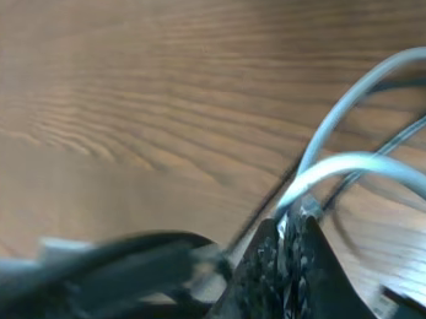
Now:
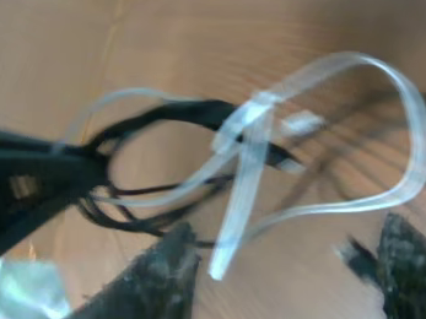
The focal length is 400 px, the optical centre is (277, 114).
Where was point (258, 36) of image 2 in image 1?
[171, 35]
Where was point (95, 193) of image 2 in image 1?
moved
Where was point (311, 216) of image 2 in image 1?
hidden
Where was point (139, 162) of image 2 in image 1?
[59, 228]
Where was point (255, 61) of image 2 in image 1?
[177, 69]
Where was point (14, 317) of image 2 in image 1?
out of view
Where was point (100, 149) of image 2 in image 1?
moved
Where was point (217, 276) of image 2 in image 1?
out of view
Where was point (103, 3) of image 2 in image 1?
out of view
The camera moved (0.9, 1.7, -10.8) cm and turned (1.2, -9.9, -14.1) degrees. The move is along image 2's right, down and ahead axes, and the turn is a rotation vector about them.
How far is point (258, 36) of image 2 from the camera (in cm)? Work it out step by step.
In image 1: (171, 35)
Lens distortion: small
Corrected for the turn = (171, 35) rotated by (-1.2, 9.9, 14.1) degrees = (263, 31)
Disparity in x = 263 - 258 = 5 px, too small to triangulate
Depth by eye ≈ 46.4 cm
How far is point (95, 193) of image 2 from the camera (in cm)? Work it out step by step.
In image 1: it moved, so can't triangulate
Depth by eye ≈ 21.5 cm
